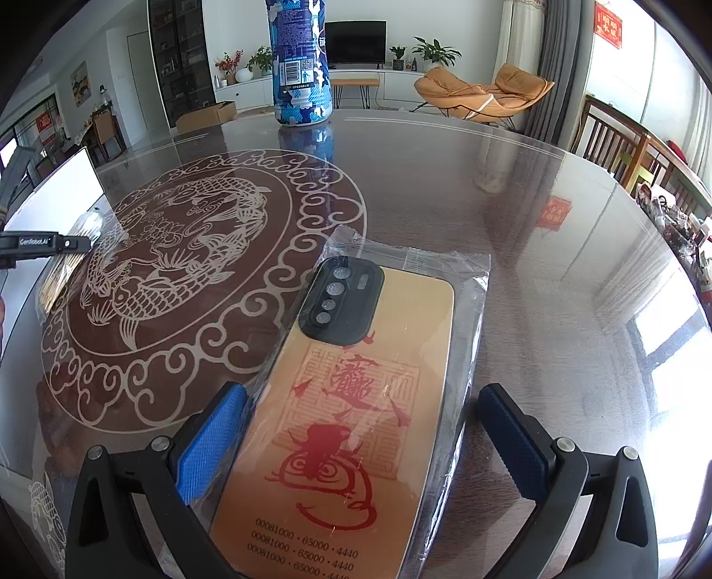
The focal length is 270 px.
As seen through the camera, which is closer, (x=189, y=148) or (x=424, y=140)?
(x=424, y=140)

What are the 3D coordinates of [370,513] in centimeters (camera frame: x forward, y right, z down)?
(7.4, 0.3, 7.1)

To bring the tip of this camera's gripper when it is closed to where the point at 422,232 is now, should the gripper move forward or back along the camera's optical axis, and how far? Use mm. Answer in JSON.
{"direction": "forward", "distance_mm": 51}

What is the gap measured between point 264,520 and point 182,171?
0.380m

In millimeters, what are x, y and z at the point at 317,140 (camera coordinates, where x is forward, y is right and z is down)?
(289, -53, -202)

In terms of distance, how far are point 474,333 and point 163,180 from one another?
38.7 cm

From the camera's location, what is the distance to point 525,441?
2.70 inches

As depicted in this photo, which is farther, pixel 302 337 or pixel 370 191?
pixel 370 191

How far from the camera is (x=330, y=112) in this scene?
13.29 inches

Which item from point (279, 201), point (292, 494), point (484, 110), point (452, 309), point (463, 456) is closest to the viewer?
point (292, 494)

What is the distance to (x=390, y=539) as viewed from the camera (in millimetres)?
68

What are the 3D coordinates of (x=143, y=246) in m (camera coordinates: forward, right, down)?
(0.183, -0.193, -0.053)

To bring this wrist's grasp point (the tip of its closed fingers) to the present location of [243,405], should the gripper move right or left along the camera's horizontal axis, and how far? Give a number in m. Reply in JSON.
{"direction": "left", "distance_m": 0.050}

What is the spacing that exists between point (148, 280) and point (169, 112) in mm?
3867

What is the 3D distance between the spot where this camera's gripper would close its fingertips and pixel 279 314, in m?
0.056

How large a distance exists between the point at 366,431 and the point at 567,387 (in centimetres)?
11.2

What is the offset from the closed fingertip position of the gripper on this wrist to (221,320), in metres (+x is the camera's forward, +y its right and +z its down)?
(0.009, -0.078, -0.028)

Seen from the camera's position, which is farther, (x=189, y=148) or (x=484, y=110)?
(x=484, y=110)

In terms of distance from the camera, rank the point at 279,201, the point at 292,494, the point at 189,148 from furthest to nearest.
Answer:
the point at 189,148 > the point at 279,201 > the point at 292,494

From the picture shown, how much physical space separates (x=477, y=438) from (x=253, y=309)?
13.0cm

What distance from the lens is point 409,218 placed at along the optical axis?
0.624ft

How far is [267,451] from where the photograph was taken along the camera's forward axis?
8.6 cm

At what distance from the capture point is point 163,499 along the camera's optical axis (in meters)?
0.041

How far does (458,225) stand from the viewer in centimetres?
18.7

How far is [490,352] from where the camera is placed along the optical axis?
0.127 meters

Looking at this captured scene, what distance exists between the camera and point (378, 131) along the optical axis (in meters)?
0.311

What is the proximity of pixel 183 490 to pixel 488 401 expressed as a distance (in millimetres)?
114
